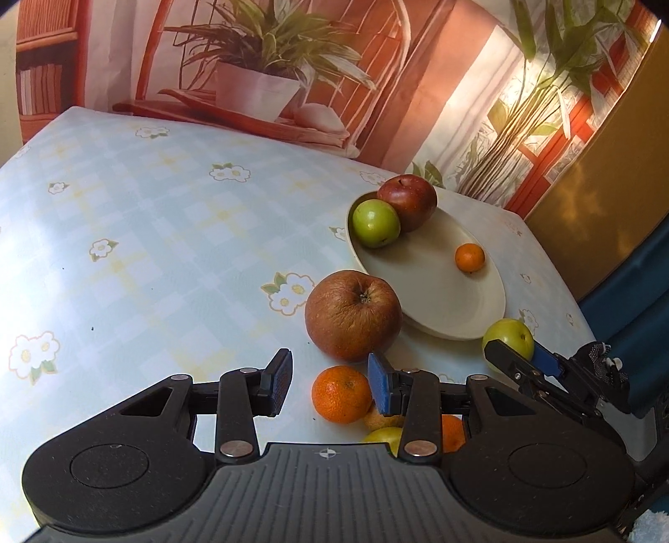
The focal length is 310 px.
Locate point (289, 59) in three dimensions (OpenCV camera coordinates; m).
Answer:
(-0.057, -0.341, 0.389)

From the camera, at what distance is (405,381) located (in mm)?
106

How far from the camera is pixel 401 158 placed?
1.876 ft

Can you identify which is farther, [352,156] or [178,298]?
[352,156]

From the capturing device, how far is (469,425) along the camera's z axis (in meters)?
0.08

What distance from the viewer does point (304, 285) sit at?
0.828 feet

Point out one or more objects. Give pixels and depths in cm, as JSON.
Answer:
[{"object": "large russet-brown apple", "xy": [353, 315], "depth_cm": 18.7}, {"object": "small orange mandarin", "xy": [342, 393], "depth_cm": 17.4}]

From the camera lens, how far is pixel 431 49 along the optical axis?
0.38 m

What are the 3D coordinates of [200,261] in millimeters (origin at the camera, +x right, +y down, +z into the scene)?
(-99, -16, 230)

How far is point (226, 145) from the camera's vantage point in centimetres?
34.7

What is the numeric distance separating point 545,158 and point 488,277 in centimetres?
47.7

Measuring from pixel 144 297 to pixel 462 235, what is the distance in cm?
34.5

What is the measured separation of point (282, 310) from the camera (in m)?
0.23

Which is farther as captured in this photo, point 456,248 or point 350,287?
point 456,248

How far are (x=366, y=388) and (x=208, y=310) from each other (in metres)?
0.12

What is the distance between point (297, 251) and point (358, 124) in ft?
1.12

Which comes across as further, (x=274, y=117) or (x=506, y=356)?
(x=274, y=117)

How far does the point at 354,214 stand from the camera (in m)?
0.29
